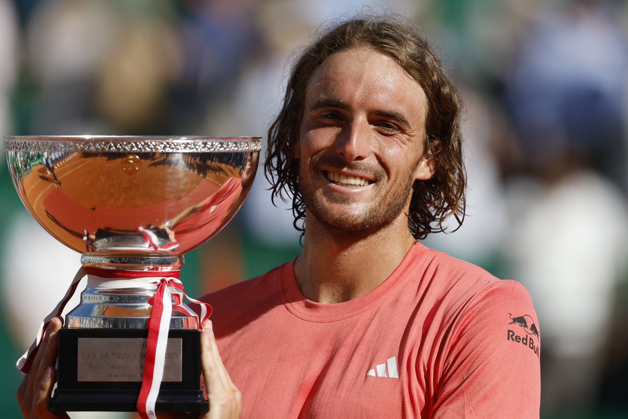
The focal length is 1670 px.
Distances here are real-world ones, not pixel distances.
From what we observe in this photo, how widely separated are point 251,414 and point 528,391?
96cm

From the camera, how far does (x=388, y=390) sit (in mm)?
5105

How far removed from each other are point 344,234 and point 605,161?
5867 mm

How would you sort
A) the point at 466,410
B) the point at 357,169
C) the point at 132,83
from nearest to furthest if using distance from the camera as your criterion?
1. the point at 466,410
2. the point at 357,169
3. the point at 132,83

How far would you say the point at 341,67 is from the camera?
6.02 meters

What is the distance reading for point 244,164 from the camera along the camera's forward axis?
529 centimetres

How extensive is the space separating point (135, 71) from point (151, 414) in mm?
6371

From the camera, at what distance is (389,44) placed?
6.12 meters

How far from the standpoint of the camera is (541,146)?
11.5m

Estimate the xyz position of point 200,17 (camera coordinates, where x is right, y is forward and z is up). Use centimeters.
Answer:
(-76, 1119, 129)

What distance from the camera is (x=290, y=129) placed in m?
6.87

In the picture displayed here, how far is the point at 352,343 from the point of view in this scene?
5.51 m

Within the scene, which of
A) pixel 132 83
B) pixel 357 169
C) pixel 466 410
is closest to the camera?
pixel 466 410

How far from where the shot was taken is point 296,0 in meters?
11.3

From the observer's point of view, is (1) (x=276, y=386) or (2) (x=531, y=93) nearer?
(1) (x=276, y=386)

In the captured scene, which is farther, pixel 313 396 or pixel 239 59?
pixel 239 59

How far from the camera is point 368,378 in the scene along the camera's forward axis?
5215 mm

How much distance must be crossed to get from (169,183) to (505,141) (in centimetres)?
669

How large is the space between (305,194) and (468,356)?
124 centimetres

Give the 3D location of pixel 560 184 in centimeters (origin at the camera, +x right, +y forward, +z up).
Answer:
(169, 1145, 17)

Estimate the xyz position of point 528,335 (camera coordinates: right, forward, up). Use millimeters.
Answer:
(680, 5277, -398)

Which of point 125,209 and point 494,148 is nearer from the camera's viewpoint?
point 125,209

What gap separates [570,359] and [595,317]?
333 millimetres
